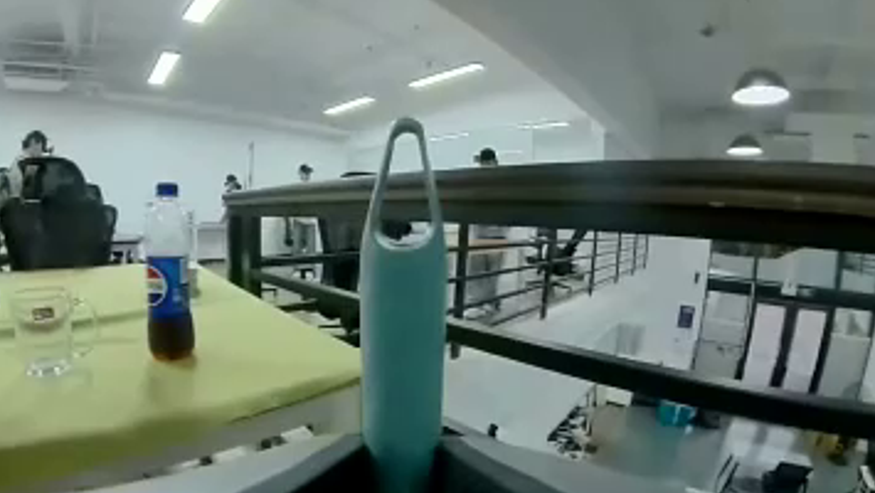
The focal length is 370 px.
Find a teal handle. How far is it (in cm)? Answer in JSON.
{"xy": [402, 274], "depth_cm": 8.2}
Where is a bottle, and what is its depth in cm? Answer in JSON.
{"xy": [168, 252], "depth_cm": 42.1}
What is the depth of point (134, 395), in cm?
33.4
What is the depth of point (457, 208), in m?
0.522
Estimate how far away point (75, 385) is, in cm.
32.9
